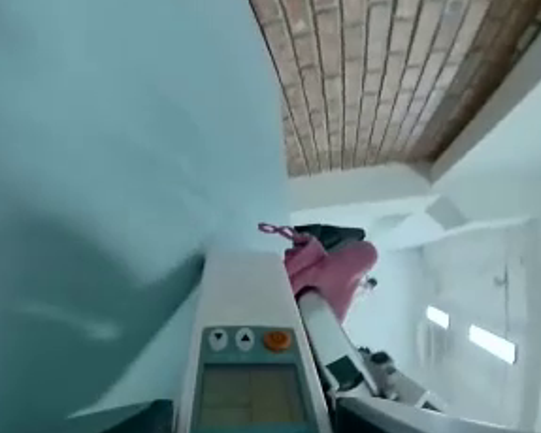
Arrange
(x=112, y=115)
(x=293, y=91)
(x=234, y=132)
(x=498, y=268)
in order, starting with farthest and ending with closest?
1. (x=498, y=268)
2. (x=293, y=91)
3. (x=234, y=132)
4. (x=112, y=115)

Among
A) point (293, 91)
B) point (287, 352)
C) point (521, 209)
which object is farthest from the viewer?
point (521, 209)

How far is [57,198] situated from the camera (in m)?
0.100

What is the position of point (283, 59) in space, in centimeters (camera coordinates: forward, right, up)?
(68.7, 3.5, 39.6)

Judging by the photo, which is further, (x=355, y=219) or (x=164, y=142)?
(x=355, y=219)

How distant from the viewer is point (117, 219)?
135mm

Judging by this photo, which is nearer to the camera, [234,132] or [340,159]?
[234,132]

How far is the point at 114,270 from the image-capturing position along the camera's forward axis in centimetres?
12.6

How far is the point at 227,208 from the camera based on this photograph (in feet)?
0.977

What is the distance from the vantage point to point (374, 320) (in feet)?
14.616

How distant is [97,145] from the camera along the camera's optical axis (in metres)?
0.126

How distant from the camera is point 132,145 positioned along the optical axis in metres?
0.155

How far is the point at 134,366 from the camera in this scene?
0.417 feet

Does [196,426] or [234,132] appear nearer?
[196,426]

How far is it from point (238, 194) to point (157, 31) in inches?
7.58

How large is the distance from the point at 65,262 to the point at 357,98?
3.065 ft

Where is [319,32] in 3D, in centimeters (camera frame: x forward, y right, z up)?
(60.7, 11.2, 42.1)

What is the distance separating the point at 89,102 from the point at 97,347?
0.383 ft

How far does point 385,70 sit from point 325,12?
277 millimetres

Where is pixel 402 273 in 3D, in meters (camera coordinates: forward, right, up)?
(4.484, 2.217, -0.916)

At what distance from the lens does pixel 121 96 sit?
0.484 feet

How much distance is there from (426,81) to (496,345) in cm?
331.5

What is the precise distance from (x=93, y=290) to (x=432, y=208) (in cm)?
174.8
